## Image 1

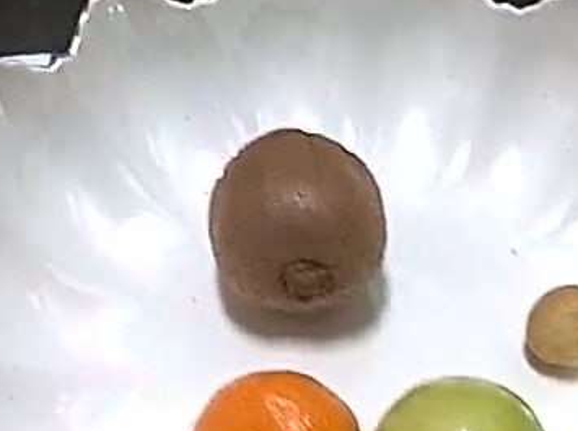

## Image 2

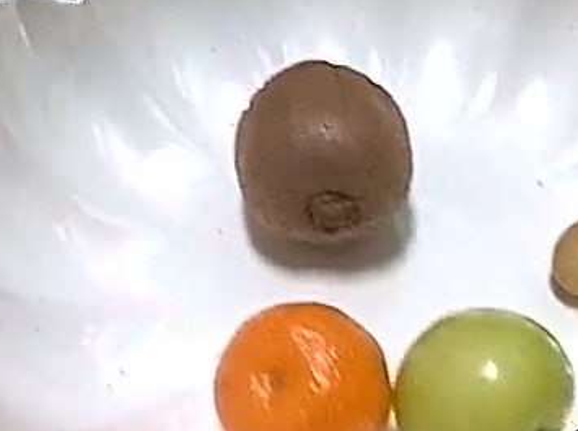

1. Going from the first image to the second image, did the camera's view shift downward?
yes
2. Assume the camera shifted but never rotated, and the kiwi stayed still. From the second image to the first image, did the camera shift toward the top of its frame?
yes
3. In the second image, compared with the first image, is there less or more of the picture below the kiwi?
more
